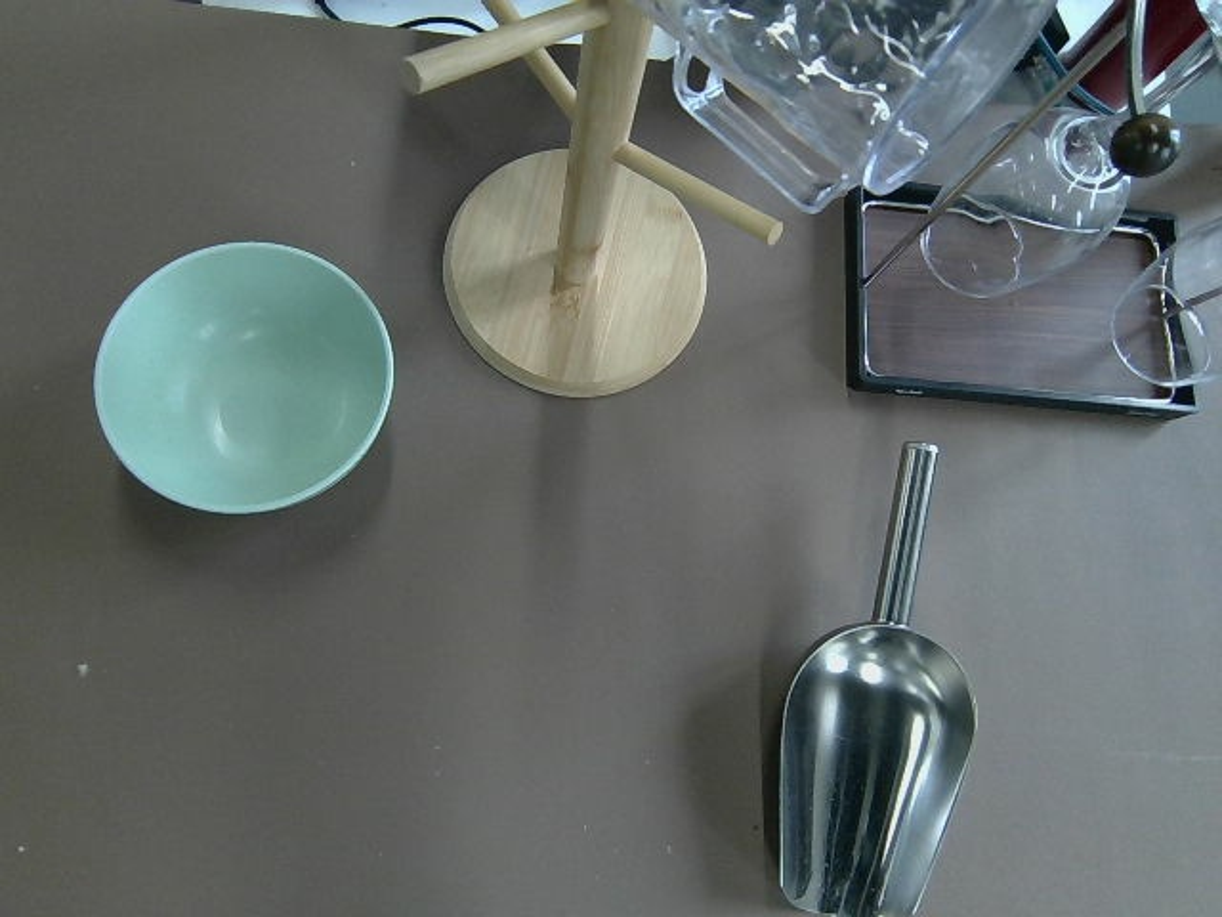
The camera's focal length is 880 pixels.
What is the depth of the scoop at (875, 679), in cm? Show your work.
Physical size ≈ 8.5 cm
Opposite edges: (793, 676), (969, 683)
Apparent size = sqrt((969 - 793)^2 + (683 - 676)^2) = 176 px
Depth = focal length * physical size / apparent size = 880 * 8.5 / 176 = 42.5 cm
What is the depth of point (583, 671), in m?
0.458
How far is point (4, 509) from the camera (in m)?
0.441
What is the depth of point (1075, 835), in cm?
46.8
